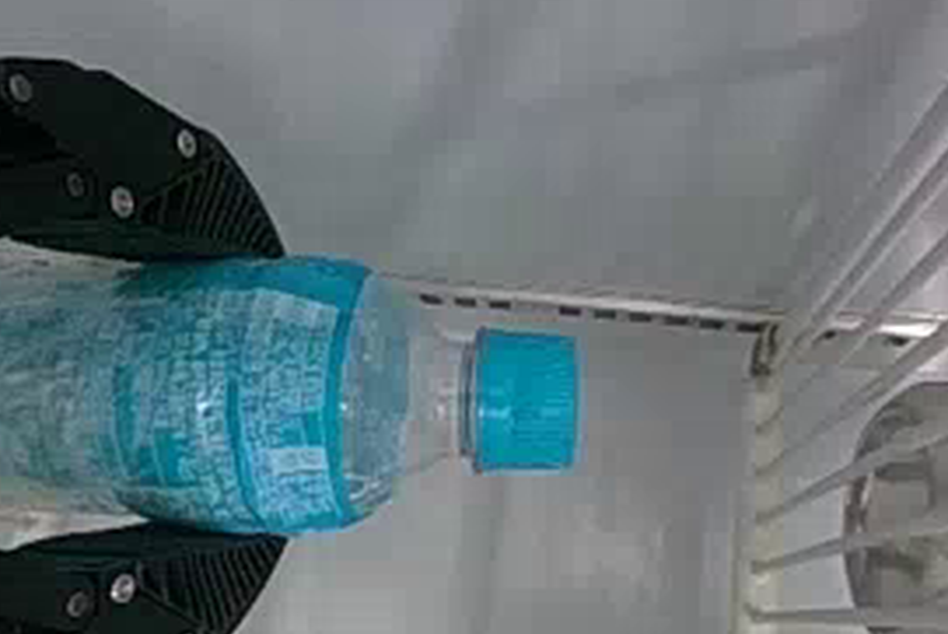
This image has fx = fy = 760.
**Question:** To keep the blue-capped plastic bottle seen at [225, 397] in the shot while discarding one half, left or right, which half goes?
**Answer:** Right.

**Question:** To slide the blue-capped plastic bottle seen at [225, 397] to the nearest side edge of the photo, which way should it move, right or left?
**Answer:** Left.

